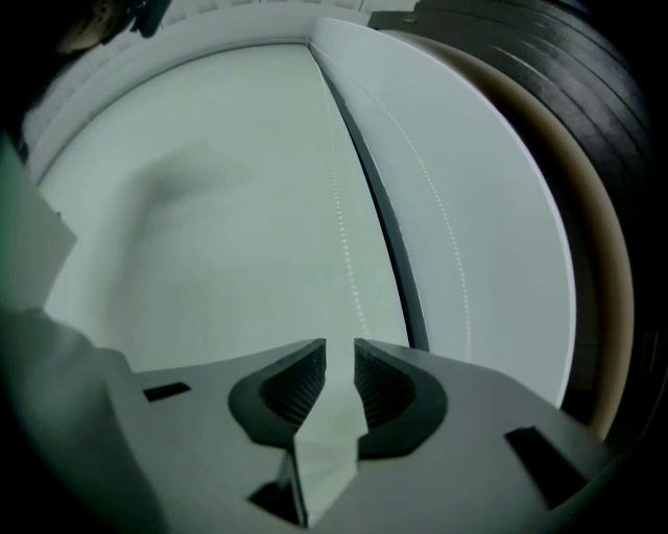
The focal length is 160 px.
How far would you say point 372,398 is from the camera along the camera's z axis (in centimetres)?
8.5

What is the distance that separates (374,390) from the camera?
8.4 cm
